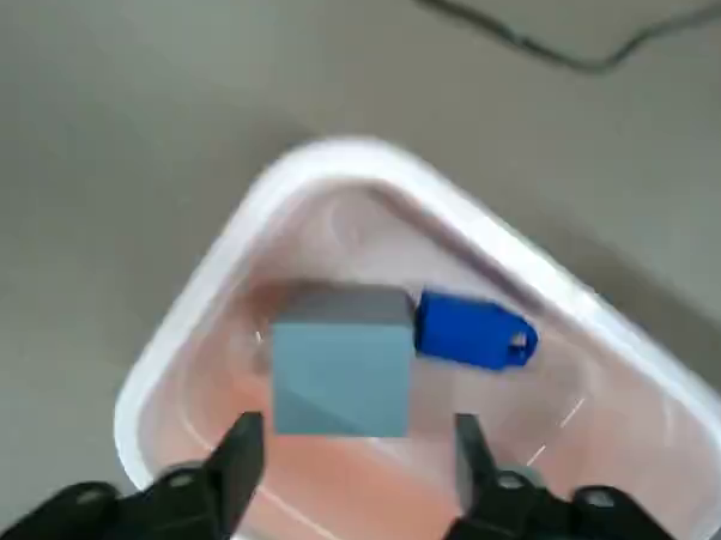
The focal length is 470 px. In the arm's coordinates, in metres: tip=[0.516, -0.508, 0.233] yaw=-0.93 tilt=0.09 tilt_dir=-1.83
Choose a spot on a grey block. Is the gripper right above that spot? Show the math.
Grey block: pixel (341, 359)
Spot straight below the gripper: (363, 325)
Error right in the picture ≈ -0.014 m
Error up in the picture ≈ -0.020 m
Picture right, in the arm's axes = (cos(yaw), sin(yaw)) = (cos(-0.93), sin(-0.93)) = (0.598, -0.802)
Picture up, in the arm's axes = (-sin(yaw), cos(yaw)) = (0.802, 0.598)
Move = error right × picture right + error up × picture up = -0.014 × (0.598, -0.802) + (-0.020) × (0.802, 0.598) = (-0.024, -0.001) m
Target = tip + move = (0.516, -0.508) + (-0.024, -0.001) = (0.492, -0.509) m
Length of the move = √((-0.024)² + (-0.001)²) = 0.024 m
Lined up (within 0.02 m)? 0.024 ≥ 0.02, so no
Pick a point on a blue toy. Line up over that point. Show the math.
Blue toy: pixel (477, 333)
Spot straight below the gripper: (363, 325)
Error right in the picture ≈ 0.081 m
Error up in the picture ≈ -0.025 m
Picture right, in the arm's axes = (cos(yaw), sin(yaw)) = (cos(-0.93), sin(-0.93)) = (0.598, -0.802)
Picture up, in the arm's axes = (-sin(yaw), cos(yaw)) = (0.802, 0.598)
Move = error right × picture right + error up × picture up = 0.081 × (0.598, -0.802) + (-0.025) × (0.802, 0.598) = (0.028, -0.080) m
Target = tip + move = (0.516, -0.508) + (0.028, -0.080) = (0.544, -0.588) m
Length of the move = √(0.028² + (-0.080)²) = 0.085 m
Lined up before moving (within 0.02 m)? 0.085 ≥ 0.02, so no
